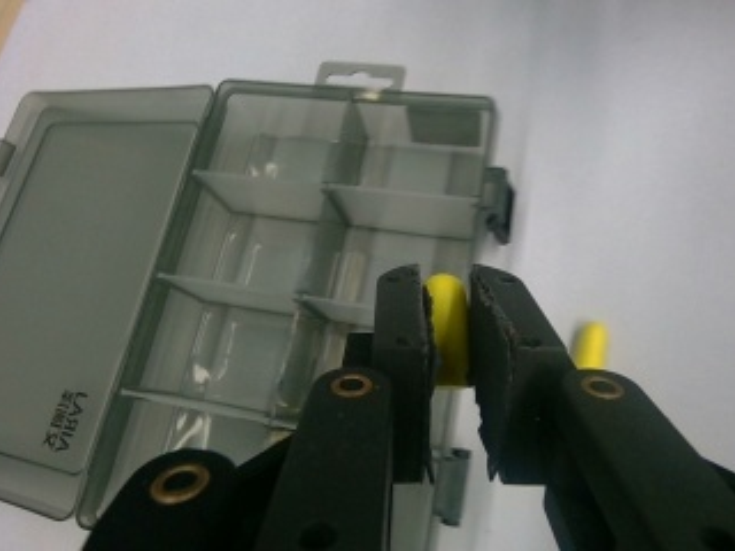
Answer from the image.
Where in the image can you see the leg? I can't see the leg here.
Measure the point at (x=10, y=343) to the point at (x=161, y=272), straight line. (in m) approx. 0.103 metres
